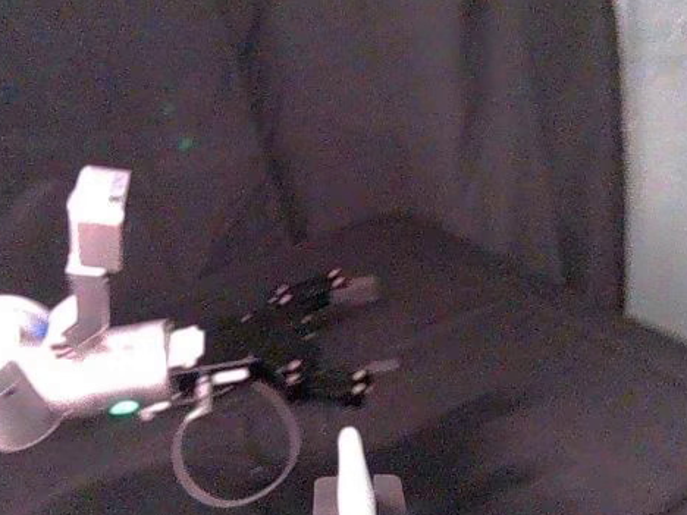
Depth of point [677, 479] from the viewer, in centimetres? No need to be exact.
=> That's 37cm.
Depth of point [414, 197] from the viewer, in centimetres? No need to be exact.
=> That's 90cm.
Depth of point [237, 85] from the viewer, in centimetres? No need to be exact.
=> That's 77cm.
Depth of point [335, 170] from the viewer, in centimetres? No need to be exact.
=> That's 86cm.
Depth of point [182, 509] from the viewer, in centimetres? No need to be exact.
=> That's 43cm.
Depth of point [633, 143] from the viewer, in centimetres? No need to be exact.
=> That's 83cm.
